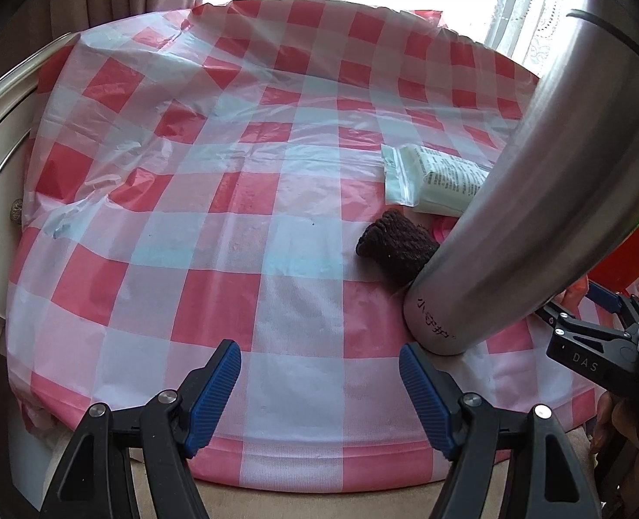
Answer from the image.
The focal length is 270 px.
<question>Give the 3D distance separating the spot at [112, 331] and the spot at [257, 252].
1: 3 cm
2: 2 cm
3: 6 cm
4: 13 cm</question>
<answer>4: 13 cm</answer>
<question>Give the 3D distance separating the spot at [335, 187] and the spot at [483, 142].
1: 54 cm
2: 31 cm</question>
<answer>2: 31 cm</answer>
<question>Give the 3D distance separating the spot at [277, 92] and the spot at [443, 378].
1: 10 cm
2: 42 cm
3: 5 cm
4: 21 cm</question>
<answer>2: 42 cm</answer>
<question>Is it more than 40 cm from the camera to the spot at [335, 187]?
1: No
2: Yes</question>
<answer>1: No</answer>
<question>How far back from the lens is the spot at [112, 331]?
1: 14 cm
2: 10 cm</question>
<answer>1: 14 cm</answer>
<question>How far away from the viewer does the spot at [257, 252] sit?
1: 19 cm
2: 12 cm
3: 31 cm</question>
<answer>1: 19 cm</answer>
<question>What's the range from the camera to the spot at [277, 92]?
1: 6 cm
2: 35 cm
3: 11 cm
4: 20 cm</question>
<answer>2: 35 cm</answer>
